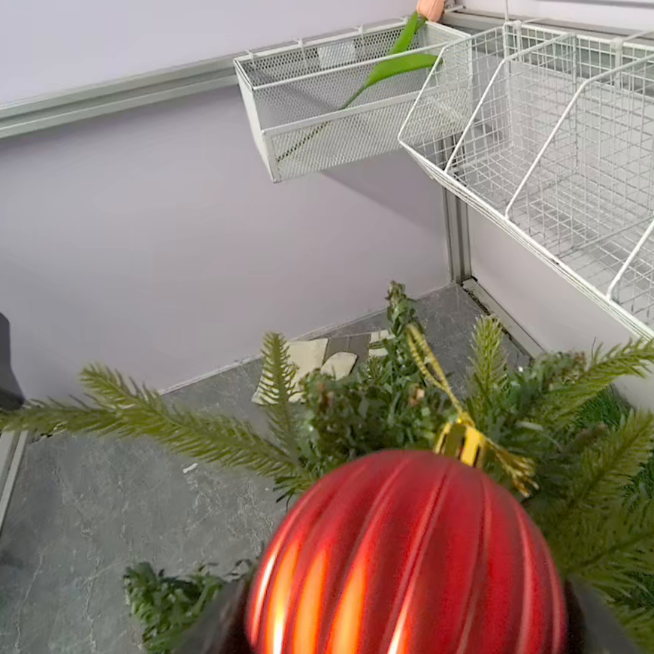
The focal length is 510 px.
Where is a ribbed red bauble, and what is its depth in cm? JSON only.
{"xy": [405, 628], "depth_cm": 6.6}
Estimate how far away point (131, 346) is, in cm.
76.0
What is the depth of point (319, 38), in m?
0.661
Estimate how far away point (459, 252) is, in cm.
88.1
